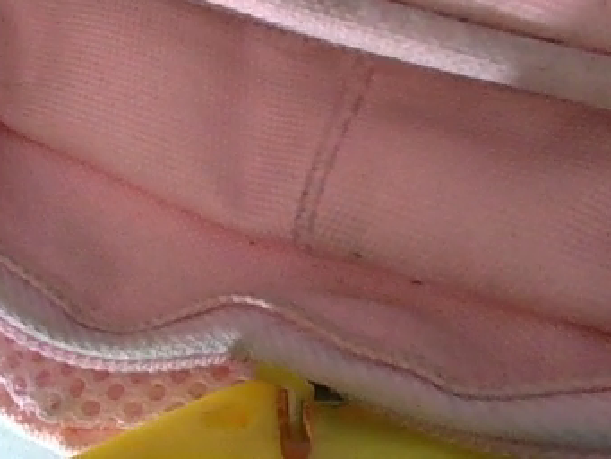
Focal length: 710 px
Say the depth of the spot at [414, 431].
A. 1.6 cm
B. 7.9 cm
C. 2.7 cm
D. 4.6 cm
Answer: B. 7.9 cm
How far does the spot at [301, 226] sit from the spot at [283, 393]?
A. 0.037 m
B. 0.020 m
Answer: B. 0.020 m
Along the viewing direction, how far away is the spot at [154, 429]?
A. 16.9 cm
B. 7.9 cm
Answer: B. 7.9 cm
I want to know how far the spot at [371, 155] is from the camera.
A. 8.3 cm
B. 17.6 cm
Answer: A. 8.3 cm
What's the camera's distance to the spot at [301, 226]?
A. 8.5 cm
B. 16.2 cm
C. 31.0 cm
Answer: A. 8.5 cm
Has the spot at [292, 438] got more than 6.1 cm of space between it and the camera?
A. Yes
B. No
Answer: A. Yes
